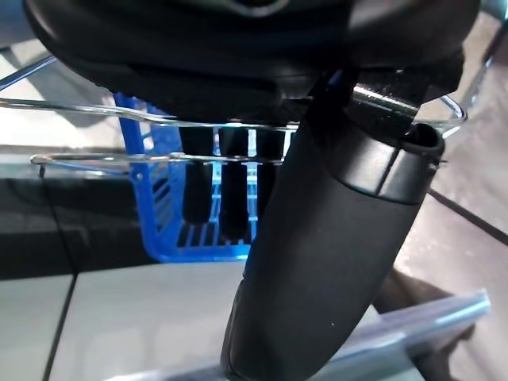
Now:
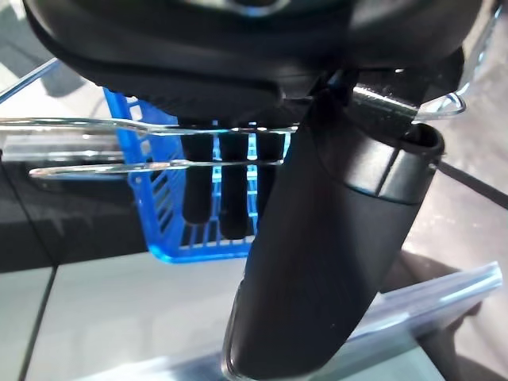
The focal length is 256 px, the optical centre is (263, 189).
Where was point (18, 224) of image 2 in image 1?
[49, 234]
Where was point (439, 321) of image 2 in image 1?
[433, 343]
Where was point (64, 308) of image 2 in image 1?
[84, 315]
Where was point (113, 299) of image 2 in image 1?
[129, 308]
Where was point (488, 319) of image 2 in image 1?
[481, 344]
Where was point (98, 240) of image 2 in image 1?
[117, 252]
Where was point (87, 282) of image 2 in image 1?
[105, 291]
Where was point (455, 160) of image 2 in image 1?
[448, 191]
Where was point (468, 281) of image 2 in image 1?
[460, 305]
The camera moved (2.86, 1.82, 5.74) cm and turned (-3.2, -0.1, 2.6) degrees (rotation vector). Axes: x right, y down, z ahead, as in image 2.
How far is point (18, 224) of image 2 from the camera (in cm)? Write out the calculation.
Same point in image 1: (49, 234)
Lens distortion: small
With the camera's turn undone = (49, 234) rotated by (3.2, 0.1, -2.6) degrees = (54, 229)
Disparity in x = 54 - 18 = 36 px
Pixels from centre = 54 - 263 = -209 px
Depth = (focal length * move right - pixels from centre * move ahead) / disparity = (256 * 2.86 - (-209) * 5.74) / 36 = (732.16 - (-1199.66)) / 36 = 1931.82 / 36 = 53.7 cm
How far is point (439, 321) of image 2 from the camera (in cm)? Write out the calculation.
Same point in image 1: (433, 343)
Lens distortion: small
With the camera's turn undone = (433, 343) rotated by (3.2, 0.1, -2.6) degrees = (435, 317)
Disparity in x = 435 - 439 = -4 px, too small to triangulate
Depth ~ 45.1 cm
